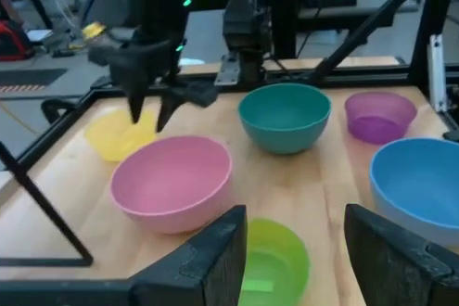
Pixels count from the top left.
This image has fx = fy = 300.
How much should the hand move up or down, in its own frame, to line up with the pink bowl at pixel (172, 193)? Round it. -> 0.12 m down
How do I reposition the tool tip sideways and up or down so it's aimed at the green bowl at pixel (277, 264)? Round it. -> 0.00 m to the left, 0.16 m down
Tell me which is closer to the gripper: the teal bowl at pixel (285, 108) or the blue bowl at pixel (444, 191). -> the blue bowl
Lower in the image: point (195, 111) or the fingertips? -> the fingertips
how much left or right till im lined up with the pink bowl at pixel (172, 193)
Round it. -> 0.15 m to the left
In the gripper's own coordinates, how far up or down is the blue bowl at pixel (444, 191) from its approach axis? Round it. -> 0.10 m down
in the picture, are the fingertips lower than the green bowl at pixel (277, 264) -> no
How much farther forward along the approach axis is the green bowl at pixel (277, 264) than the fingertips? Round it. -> 0.18 m
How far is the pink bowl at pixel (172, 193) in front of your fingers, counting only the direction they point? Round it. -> 0.28 m
